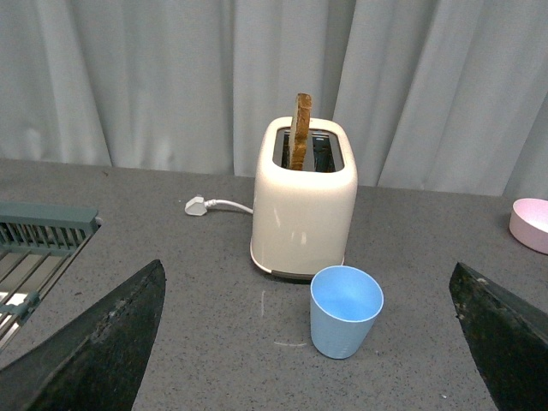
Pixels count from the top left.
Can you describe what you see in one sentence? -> A cream toaster with a slice of bread sticking out stands on a grey surface behind a light blue cup, with a slatted rack on the left, a pink container on the right and a pale curtain behind.
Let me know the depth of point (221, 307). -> ~44.3 centimeters
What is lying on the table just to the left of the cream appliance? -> A white power plug and cord
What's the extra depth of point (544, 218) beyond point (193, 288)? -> ~16.5 centimeters
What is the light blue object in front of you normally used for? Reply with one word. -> Drinking
